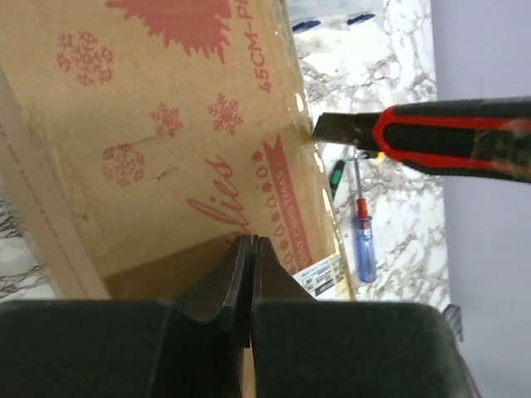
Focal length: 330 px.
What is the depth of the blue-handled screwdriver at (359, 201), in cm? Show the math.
True span ~ 17.8 cm
Endpoints: (355, 156), (368, 282)
Apparent span = sqrt((368 - 355)**2 + (282 - 156)**2) = 127 px
Depth = focal length * true span / apparent span = 330 * 17.8 / 127 = 46.3 cm
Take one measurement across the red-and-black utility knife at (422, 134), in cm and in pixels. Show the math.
True span ~ 3.0 cm
Endpoints: (422, 103), (422, 171)
Apparent span = 171 - 103 = 68 px
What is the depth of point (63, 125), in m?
0.11
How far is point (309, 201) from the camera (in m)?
0.19
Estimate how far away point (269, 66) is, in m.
0.17
